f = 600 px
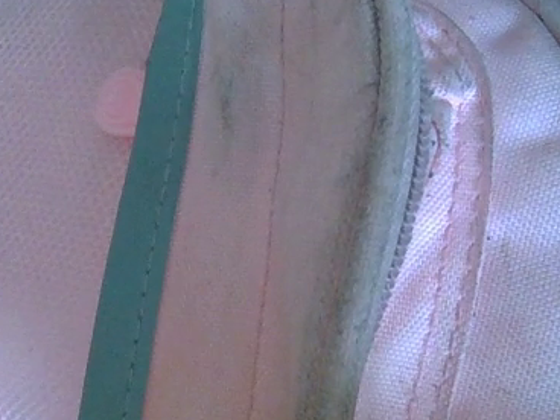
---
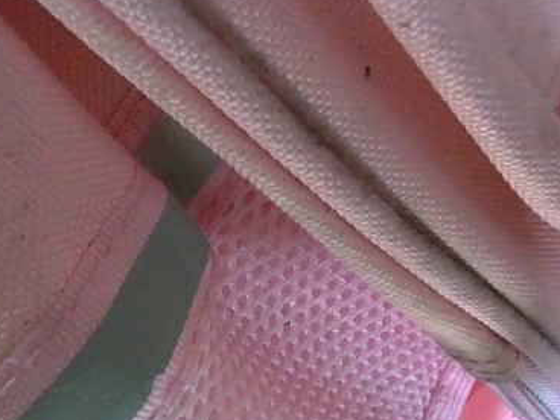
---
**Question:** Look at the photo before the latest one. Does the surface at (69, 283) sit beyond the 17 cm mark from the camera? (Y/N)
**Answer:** N.

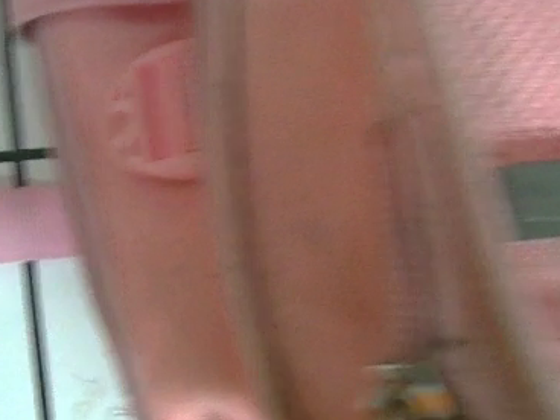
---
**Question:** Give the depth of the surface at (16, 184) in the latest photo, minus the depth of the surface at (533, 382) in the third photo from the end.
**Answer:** 9.1 cm.

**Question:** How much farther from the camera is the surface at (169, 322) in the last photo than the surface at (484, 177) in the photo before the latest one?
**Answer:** 3.4 cm.

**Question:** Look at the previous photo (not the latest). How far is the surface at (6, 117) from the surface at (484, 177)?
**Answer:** 5.8 cm.

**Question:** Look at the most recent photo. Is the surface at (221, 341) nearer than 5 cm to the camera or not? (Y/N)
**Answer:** N.

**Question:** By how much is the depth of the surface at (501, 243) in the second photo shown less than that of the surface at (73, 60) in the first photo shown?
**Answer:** 4.9 cm.

